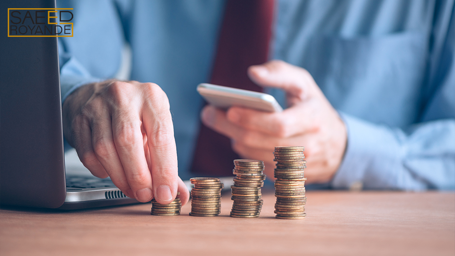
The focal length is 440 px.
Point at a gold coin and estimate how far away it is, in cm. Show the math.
Location: (244, 213)
Opposite edges: (230, 213), (258, 214)
Size in the image = sqrt((258 - 230)^2 + (214 - 213)^2) = 28 px
True size ≈ 2.1 cm
Depth = focal length * true size / size in the image = 440 * 2.1 / 28 = 33.0 cm
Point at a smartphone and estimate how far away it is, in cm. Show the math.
Location: (237, 98)
Opposite edges: (197, 90), (282, 108)
Size in the image = sqrt((282 - 197)^2 + (108 - 90)^2) = 87 px
True size ≈ 8.1 cm
Depth = focal length * true size / size in the image = 440 * 8.1 / 87 = 41.0 cm
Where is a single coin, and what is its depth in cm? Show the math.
Location: (249, 168)
Opposite edges: (234, 168), (263, 168)
Size in the image = 263 - 234 = 29 px
True size ≈ 2.3 cm
Depth = focal length * true size / size in the image = 440 * 2.3 / 29 = 34.9 cm
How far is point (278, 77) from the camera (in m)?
0.484
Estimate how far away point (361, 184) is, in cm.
55.5
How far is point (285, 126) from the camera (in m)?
0.463
